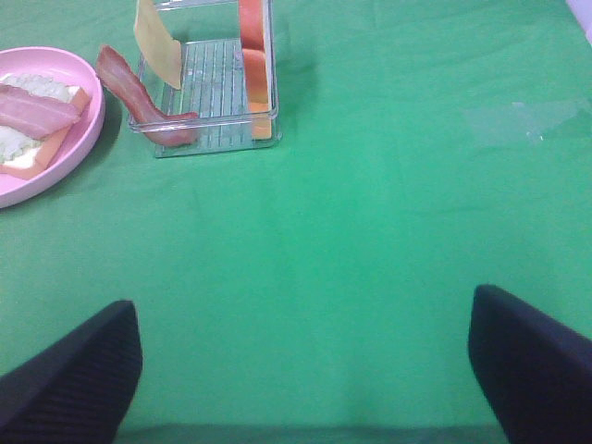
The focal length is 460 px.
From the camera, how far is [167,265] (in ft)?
1.226

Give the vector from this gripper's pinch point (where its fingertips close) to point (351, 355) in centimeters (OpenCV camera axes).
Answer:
(3.4, 6.6, 20.8)

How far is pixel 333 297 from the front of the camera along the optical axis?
34.8 centimetres

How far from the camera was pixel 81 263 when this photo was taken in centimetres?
38.1

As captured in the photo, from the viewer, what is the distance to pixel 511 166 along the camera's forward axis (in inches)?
15.87

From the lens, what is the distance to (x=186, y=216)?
399 millimetres

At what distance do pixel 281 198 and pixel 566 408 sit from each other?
32.8 centimetres

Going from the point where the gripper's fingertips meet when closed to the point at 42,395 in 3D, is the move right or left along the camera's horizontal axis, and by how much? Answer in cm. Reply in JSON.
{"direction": "left", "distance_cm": 4.7}

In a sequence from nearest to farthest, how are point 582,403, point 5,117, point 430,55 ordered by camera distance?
1. point 582,403
2. point 5,117
3. point 430,55

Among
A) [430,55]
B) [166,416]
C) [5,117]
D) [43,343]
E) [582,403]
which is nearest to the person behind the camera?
[582,403]

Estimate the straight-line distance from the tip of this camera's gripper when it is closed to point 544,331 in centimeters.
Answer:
5.2

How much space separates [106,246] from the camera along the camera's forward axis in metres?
0.388

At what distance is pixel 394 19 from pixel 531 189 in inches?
10.01

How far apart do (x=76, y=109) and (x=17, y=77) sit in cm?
12.6

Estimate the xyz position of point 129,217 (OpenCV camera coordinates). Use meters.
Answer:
(-0.144, 0.011, 0.403)

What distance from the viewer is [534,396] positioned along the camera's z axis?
0.303 ft

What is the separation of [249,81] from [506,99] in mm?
249

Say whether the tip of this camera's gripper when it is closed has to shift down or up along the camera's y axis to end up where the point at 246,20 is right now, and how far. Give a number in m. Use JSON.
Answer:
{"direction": "up", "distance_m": 0.177}

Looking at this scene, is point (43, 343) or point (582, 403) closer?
point (582, 403)

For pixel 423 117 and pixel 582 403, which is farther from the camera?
pixel 423 117

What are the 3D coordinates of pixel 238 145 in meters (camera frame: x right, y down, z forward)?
(-0.054, -0.056, 0.437)

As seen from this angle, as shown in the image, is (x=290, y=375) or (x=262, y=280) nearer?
(x=290, y=375)

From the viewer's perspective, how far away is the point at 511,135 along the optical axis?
422 millimetres

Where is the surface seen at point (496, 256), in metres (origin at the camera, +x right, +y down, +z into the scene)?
(0.154, 0.040, 0.357)

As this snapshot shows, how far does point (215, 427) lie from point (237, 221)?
0.158 m

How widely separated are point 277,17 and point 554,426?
0.533m

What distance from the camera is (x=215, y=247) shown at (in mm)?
380
